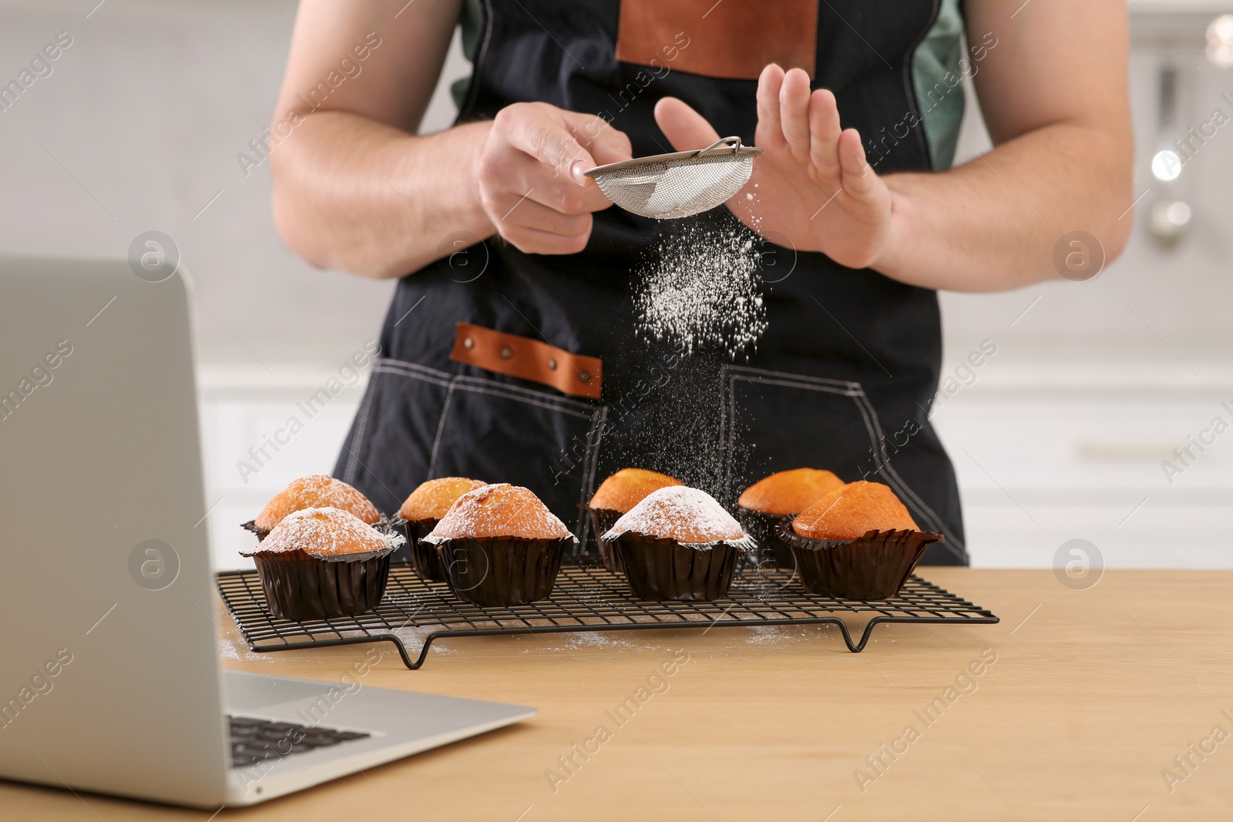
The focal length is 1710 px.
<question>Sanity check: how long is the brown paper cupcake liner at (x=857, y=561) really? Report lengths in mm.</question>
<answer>Somewhere around 78mm.</answer>
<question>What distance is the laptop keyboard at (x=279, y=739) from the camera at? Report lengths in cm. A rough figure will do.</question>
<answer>It's 64cm away.</answer>
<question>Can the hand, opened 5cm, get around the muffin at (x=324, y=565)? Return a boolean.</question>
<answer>False</answer>
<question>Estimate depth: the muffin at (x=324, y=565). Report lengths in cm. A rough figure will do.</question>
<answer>About 85cm.</answer>
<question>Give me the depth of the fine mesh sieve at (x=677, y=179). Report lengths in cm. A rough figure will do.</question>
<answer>About 93cm.</answer>
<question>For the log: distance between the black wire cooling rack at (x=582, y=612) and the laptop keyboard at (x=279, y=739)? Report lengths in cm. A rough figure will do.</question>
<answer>About 25cm apart.</answer>
